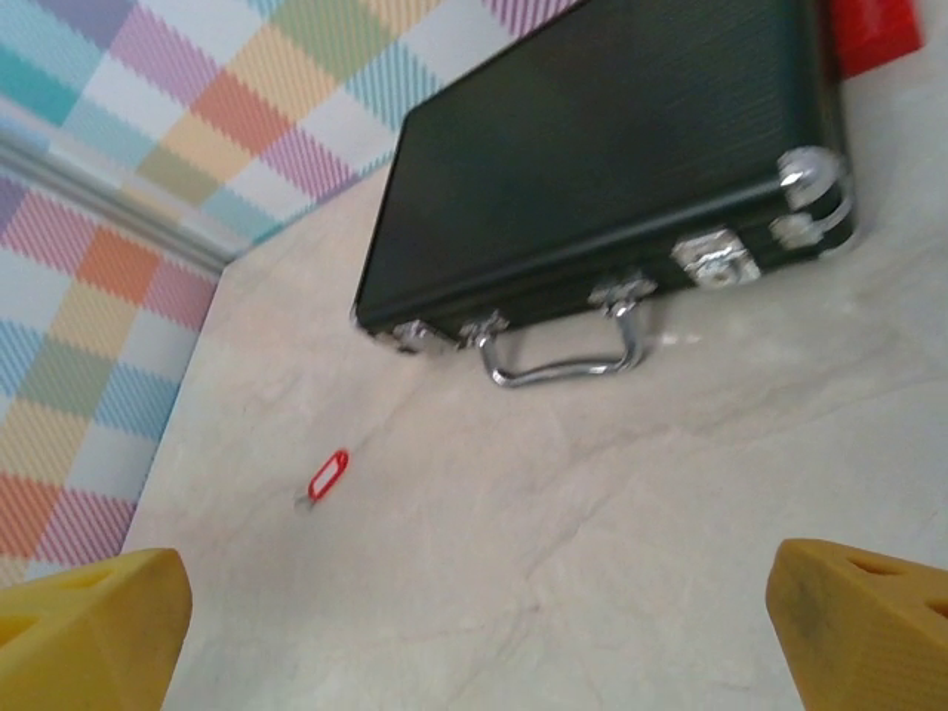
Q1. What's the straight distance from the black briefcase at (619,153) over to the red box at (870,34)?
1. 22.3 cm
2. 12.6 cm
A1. 2

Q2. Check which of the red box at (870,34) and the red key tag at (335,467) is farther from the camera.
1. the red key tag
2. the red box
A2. 1

